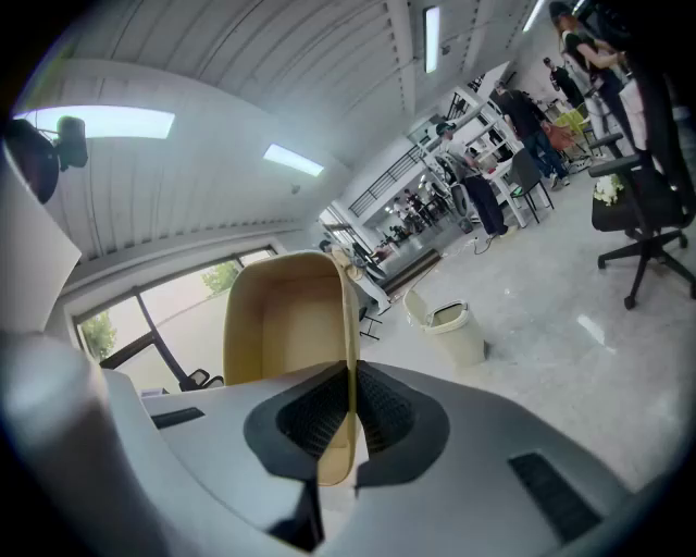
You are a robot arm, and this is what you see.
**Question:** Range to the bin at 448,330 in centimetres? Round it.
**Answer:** 77

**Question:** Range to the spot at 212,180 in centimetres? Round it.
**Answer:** 137

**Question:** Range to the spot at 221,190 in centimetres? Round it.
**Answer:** 159

